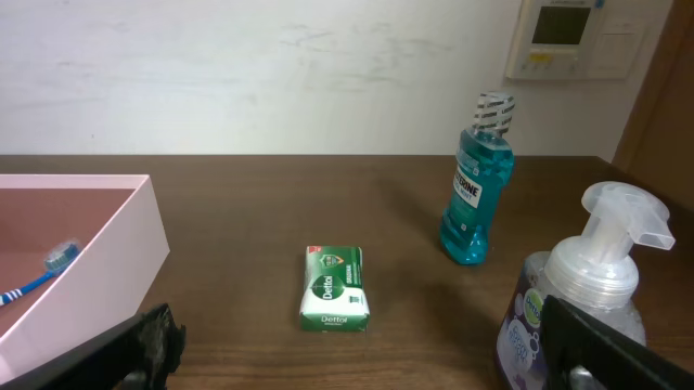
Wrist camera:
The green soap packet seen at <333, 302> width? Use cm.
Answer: 4.9 centimetres
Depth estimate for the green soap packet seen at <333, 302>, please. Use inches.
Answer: 11.4 inches
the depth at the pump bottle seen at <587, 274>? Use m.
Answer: 0.192 metres
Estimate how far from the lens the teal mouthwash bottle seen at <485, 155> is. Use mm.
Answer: 328 millimetres
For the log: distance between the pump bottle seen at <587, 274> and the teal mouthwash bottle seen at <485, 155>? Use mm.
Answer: 158 millimetres
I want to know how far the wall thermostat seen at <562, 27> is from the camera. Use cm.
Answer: 55.0 centimetres
